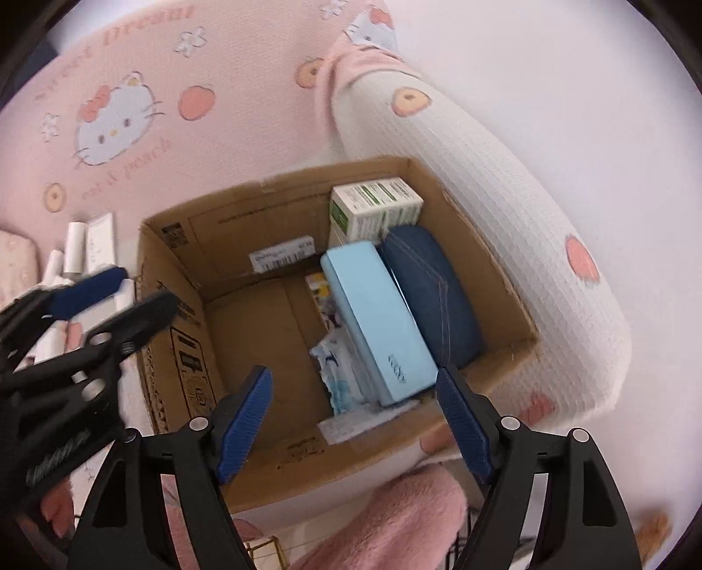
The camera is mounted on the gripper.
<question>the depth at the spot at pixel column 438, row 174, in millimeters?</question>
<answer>That's 246 mm.</answer>
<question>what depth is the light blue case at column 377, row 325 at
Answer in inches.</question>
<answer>It's roughly 8.9 in from the lens.</answer>
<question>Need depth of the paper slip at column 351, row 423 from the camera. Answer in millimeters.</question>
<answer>211 mm from the camera.</answer>
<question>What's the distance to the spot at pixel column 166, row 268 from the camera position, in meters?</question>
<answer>Close to 0.209 m.</answer>
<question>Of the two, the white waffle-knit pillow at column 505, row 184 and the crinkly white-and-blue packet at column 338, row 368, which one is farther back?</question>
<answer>The farther one is the crinkly white-and-blue packet.</answer>
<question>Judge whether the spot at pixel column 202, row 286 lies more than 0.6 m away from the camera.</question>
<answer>Nope</answer>
